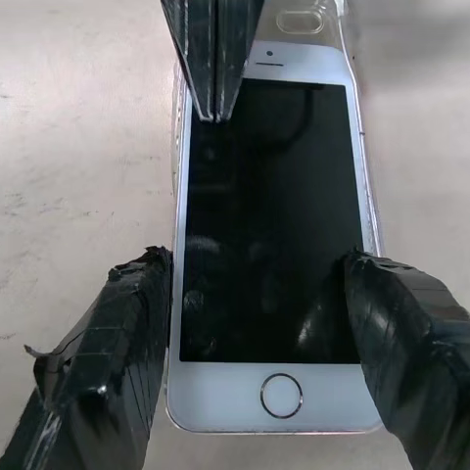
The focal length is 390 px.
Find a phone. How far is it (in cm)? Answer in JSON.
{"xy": [258, 261], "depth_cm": 10.3}
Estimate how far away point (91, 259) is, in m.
0.11
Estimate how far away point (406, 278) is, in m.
0.07
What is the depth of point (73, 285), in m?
0.11
